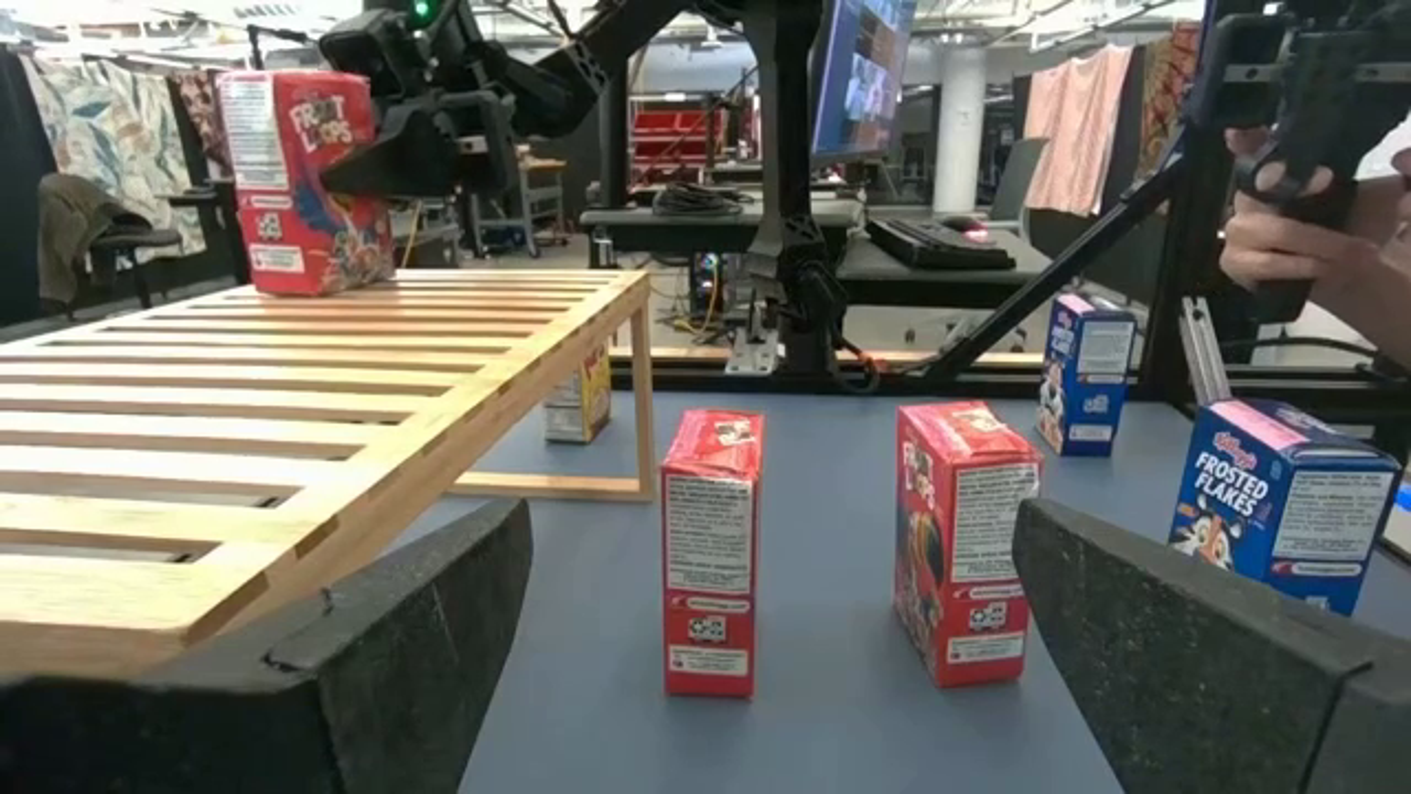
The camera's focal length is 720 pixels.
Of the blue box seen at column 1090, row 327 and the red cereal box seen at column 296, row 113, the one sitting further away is the blue box.
